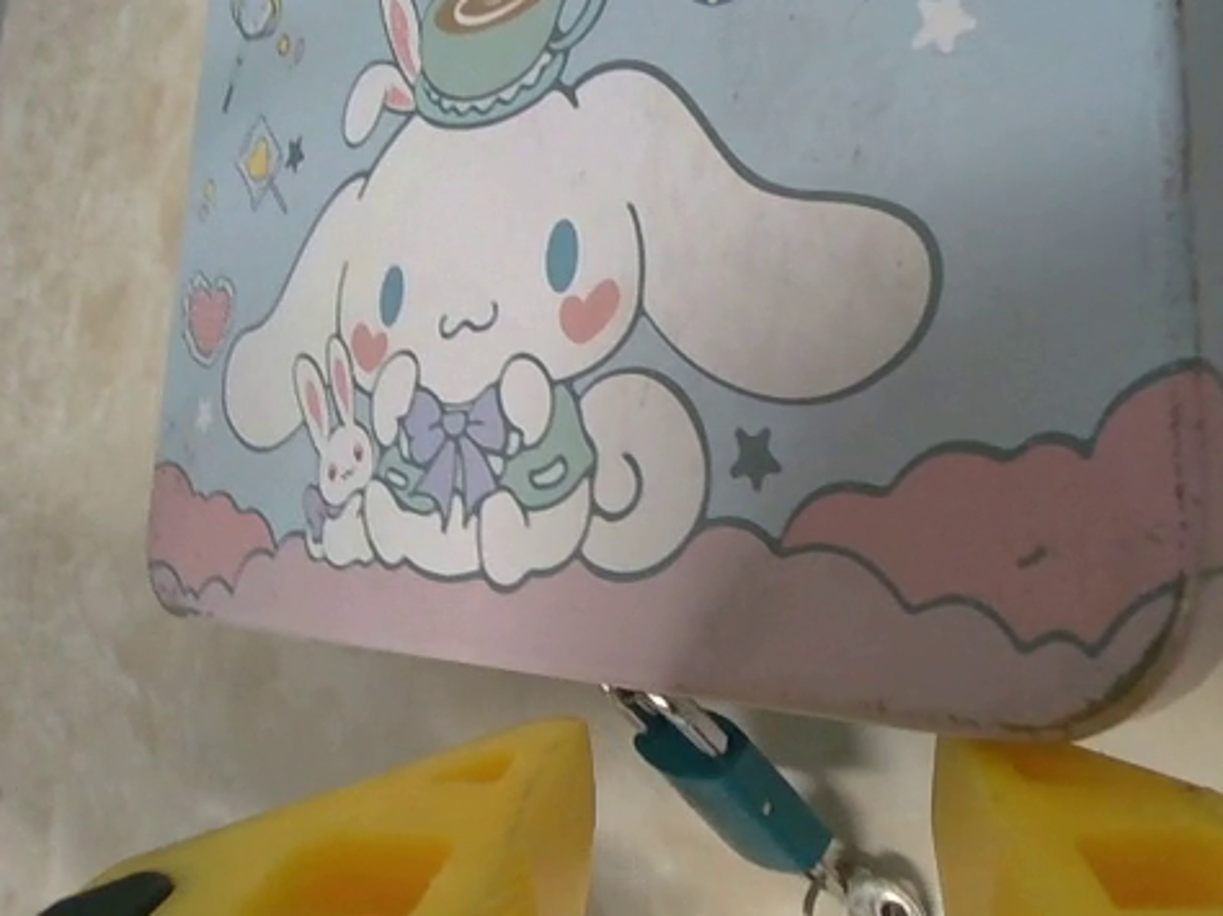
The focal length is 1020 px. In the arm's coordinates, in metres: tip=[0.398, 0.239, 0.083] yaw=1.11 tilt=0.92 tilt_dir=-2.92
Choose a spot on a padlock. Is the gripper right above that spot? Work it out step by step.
Padlock: pixel (767, 798)
Going straight down, the gripper lands at: (766, 768)
Offset right in the picture ≈ -0.038 m
Offset up in the picture ≈ -0.013 m
Picture right, in the arm's axes = (cos(yaw), sin(yaw)) = (cos(1.11), sin(1.11)) = (0.445, 0.896)
Picture up, in the arm's axes = (-sin(yaw), cos(yaw)) = (-0.896, 0.445)
Move = offset right × picture right + offset up × picture up = -0.038 × (0.445, 0.896) + (-0.013) × (-0.896, 0.445) = (-0.005, -0.040) m
New position = tip + move = (0.398, 0.239) + (-0.005, -0.040) = (0.393, 0.199) m
Distance to move = √((-0.005)² + (-0.040)²) = 0.040 m
Lined up (within 0.02 m)? 0.040 ≥ 0.02, so no
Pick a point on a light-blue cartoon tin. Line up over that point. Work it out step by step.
Light-blue cartoon tin: pixel (762, 192)
Going straight down, the gripper lands at: (766, 768)
Offset right in the picture ≈ 0.006 m
Offset up in the picture ≈ 0.052 m
Picture right, in the arm's axes = (cos(yaw), sin(yaw)) = (cos(1.11), sin(1.11)) = (0.445, 0.896)
Picture up, in the arm's axes = (-sin(yaw), cos(yaw)) = (-0.896, 0.445)
Move = offset right × picture right + offset up × picture up = 0.006 × (0.445, 0.896) + 0.052 × (-0.896, 0.445) = (-0.044, 0.029) m
New position = tip + move = (0.398, 0.239) + (-0.044, 0.029) = (0.354, 0.268) m
Distance to move = √((-0.044)² + 0.029²) = 0.053 m
Lined up to begin with (within 0.02 m)? 0.053 ≥ 0.02, so no
